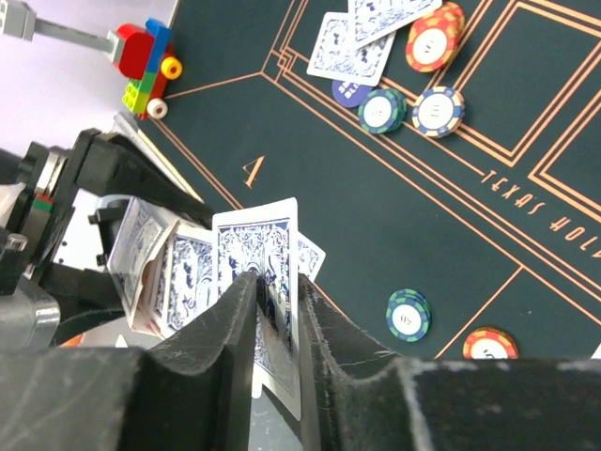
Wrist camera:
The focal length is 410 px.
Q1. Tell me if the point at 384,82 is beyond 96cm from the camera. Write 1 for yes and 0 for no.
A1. 0

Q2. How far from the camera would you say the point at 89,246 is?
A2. About 43.0cm.

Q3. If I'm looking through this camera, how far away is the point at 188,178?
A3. Estimated at 58.2cm.

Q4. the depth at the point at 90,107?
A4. Depth: 66.1cm.

